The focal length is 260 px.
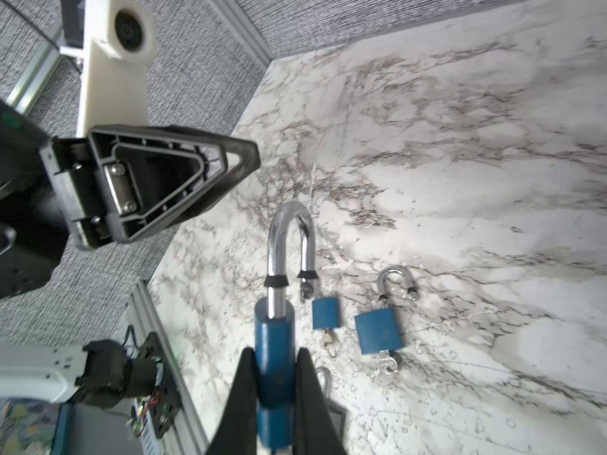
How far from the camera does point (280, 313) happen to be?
0.259 ft

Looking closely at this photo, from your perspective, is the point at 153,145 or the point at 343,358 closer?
the point at 153,145

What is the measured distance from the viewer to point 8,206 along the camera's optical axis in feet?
0.585

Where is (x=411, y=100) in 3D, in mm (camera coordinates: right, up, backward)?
(159, 179, -389)

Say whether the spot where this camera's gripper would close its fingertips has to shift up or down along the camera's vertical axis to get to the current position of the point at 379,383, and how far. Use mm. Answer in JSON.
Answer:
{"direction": "down", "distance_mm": 107}

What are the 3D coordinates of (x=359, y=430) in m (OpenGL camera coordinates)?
(0.056, -0.197, -0.276)

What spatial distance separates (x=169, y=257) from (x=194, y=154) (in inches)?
24.08

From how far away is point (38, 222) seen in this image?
196 mm

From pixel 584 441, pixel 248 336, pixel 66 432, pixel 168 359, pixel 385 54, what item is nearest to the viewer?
pixel 584 441

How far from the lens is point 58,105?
49.7cm

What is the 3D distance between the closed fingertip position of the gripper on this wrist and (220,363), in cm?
38.4

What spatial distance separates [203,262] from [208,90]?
471mm

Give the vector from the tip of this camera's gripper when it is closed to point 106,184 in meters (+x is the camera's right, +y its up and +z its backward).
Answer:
(-0.105, 0.071, -0.042)

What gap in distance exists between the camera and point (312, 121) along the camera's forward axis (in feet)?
1.675

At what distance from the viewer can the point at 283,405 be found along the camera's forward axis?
0.257 feet

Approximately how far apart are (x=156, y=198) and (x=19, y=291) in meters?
0.190

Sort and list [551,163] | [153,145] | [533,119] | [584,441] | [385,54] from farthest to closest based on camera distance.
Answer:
1. [385,54]
2. [533,119]
3. [551,163]
4. [584,441]
5. [153,145]

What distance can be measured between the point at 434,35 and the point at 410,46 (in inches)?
1.37

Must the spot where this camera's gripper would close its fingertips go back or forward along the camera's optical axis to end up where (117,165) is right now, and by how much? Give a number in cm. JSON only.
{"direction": "forward", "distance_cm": 4.3}

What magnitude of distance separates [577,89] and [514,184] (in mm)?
107

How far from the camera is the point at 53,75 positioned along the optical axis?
1.564 ft

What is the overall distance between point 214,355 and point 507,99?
1.752 ft

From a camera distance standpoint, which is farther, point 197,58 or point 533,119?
point 197,58

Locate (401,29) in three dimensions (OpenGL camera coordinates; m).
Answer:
(0.180, 0.345, -0.477)

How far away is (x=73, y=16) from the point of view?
5.30 inches

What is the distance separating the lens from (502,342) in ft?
0.791

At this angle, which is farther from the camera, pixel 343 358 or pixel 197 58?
pixel 197 58
